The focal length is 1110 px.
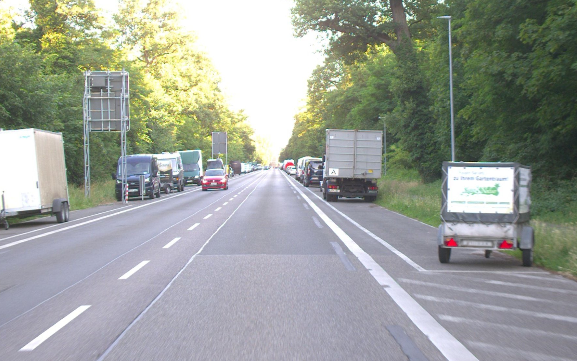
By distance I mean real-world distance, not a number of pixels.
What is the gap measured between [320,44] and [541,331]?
200 ft

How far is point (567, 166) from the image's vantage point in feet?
135

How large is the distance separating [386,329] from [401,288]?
3.62 metres

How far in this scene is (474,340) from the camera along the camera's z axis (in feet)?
33.4

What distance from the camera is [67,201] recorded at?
33.7 m

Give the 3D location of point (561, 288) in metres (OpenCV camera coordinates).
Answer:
(3.65, 1.44, 14.92)

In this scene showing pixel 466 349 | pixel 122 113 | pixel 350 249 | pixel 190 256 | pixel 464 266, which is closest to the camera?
pixel 466 349

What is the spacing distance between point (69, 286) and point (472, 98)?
40322mm

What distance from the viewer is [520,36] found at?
35326mm

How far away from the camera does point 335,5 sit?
67.0 m

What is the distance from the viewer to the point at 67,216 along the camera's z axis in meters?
33.9

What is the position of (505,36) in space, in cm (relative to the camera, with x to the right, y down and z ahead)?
(686, -452, 3524)

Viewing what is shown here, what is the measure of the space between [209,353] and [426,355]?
6.07 feet

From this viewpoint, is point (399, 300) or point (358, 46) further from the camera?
point (358, 46)

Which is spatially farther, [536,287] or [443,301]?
[536,287]

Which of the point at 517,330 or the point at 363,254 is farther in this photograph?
the point at 363,254

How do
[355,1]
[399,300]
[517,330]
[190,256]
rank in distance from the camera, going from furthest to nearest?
[355,1]
[190,256]
[399,300]
[517,330]

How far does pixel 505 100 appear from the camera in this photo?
42080 millimetres

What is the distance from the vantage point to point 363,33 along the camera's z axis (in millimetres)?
69880

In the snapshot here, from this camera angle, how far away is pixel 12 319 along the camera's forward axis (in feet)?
38.5

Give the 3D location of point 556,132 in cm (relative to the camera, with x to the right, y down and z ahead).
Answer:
(1019, -180, 4242)

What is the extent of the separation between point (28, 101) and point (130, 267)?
40377mm

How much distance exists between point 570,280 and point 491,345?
6.41m
